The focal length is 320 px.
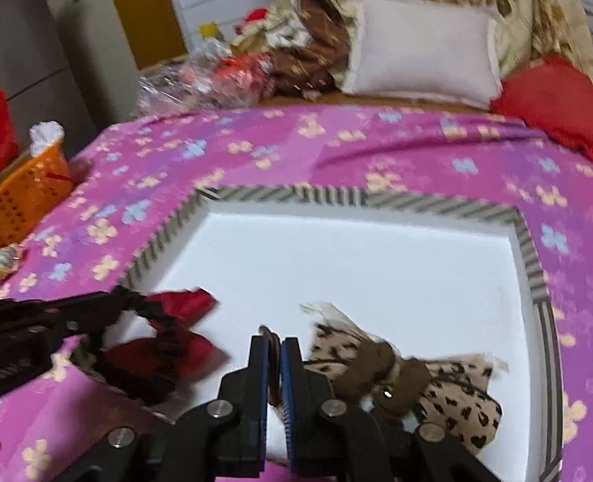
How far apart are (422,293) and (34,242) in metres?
0.562

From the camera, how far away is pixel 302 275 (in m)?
0.257

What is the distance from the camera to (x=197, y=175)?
0.444 meters

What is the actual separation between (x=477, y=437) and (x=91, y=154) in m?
0.841

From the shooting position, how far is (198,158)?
0.491m

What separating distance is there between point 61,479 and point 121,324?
0.717 ft

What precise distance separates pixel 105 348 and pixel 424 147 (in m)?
0.432

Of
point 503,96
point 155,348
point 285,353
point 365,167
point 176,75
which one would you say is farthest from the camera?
point 176,75

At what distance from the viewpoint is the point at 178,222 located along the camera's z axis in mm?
302

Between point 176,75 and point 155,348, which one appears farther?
point 176,75

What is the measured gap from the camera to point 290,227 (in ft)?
0.996

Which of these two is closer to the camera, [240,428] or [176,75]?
[240,428]

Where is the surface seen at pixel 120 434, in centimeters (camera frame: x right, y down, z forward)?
(-4.2, 4.6, 5.7)

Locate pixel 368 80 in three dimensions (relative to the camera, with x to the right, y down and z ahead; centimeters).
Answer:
(18.6, -39.9, 69.9)

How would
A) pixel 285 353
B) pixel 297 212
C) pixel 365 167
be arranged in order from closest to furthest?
pixel 285 353
pixel 297 212
pixel 365 167

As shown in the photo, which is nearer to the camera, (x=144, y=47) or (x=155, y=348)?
(x=155, y=348)

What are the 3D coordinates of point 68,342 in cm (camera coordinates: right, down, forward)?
(-22.1, 9.6, 23.6)

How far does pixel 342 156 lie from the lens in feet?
1.254

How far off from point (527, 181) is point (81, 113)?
1580 millimetres

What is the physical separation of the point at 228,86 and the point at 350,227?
67.9cm

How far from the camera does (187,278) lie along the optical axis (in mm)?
276

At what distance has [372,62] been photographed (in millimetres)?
692

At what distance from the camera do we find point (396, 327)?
205 millimetres
